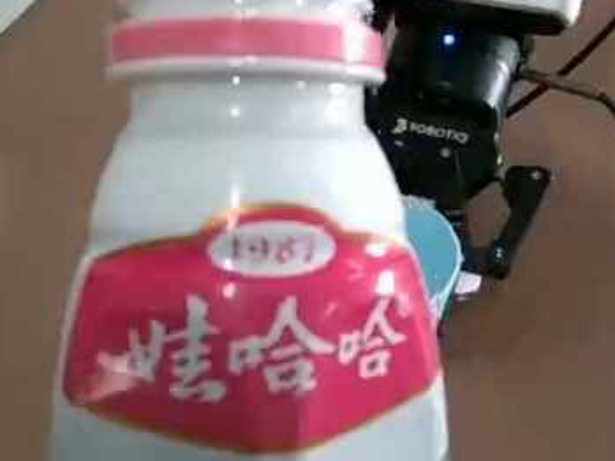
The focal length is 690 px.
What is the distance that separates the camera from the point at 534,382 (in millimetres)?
356

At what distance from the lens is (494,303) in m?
0.396

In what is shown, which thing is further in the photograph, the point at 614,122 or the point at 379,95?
the point at 614,122

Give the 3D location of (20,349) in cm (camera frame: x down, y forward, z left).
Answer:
(6.1, 35.4, 14.8)

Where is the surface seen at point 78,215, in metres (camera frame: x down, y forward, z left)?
(-0.009, 0.431, 0.143)

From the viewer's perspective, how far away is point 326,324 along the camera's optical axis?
0.082m

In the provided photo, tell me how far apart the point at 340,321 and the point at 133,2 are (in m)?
0.052

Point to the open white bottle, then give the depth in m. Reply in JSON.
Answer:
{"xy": [254, 340], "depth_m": 0.080}

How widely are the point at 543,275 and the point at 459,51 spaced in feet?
0.491

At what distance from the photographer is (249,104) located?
8.7 centimetres

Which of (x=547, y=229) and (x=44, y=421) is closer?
(x=44, y=421)

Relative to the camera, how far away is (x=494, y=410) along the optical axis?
1.121ft

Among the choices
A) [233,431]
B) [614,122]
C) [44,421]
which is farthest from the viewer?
[614,122]

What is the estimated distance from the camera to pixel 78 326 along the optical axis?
0.088 meters

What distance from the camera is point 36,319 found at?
36.9cm

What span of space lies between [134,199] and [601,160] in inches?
19.32

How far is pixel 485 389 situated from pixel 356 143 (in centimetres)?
28.9

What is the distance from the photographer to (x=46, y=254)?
405 mm
